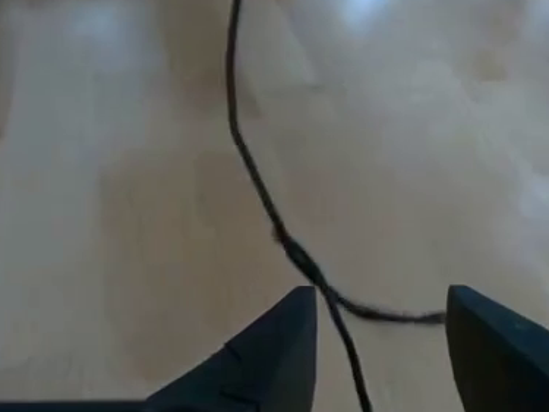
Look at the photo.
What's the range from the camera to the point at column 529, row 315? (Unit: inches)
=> 7.0 in from the camera.
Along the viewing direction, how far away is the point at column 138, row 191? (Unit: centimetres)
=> Its depth is about 23.3 cm.
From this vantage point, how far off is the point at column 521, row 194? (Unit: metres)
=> Roughly 0.228 m from the viewpoint.
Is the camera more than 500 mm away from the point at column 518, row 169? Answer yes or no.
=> no
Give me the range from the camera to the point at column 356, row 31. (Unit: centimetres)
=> It's about 35.0 cm away.
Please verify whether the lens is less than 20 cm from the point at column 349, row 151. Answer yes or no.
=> no
